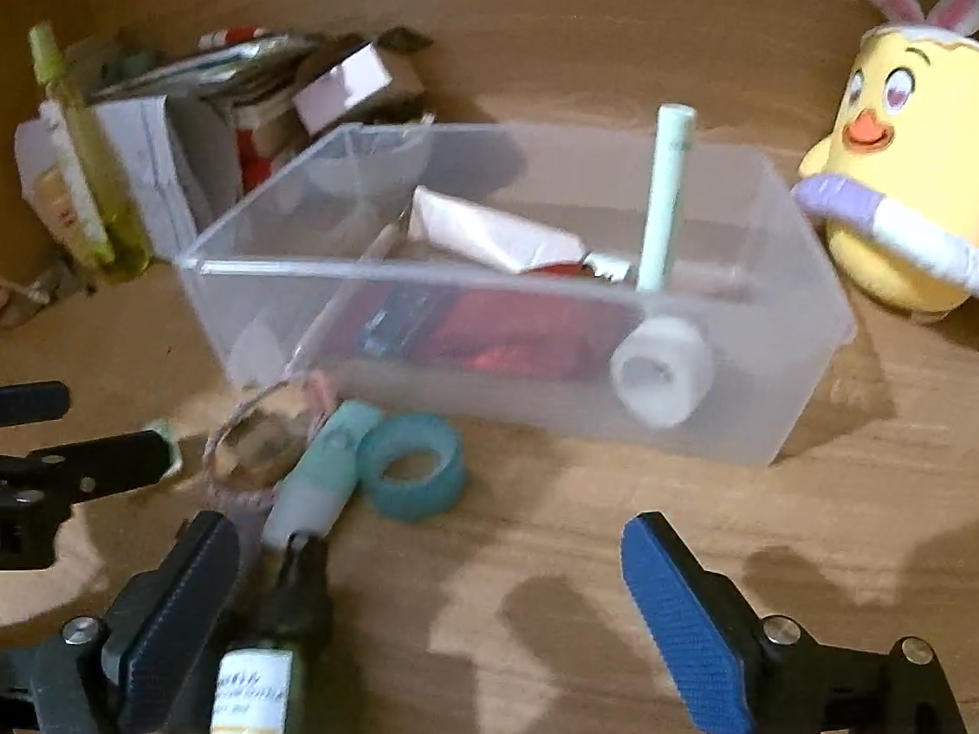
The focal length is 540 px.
Prompt: Relative to the teal tape roll at (405,434), does the dark green bottle at (285,720) belong to the background or the foreground of the shot?
Response: The foreground.

Prompt: If I tell someone to run a cable straight from the camera to one object, which needs less cable, the dark green bottle at (285,720) or the teal tape roll at (405,434)?
Response: The dark green bottle.

Prompt: If you stood behind the camera looking the way it points, which hand would be on the side of the dark green bottle at (285,720): right or left?
Response: Left.

Prompt: If this photo were turned upside down, which would then appear lower in it: the teal tape roll at (405,434) or the dark green bottle at (285,720)?
Response: The teal tape roll.

Prompt: Looking from the bottom of the picture upward, is the dark green bottle at (285,720) seen earlier than the teal tape roll at (405,434)?
Response: Yes.

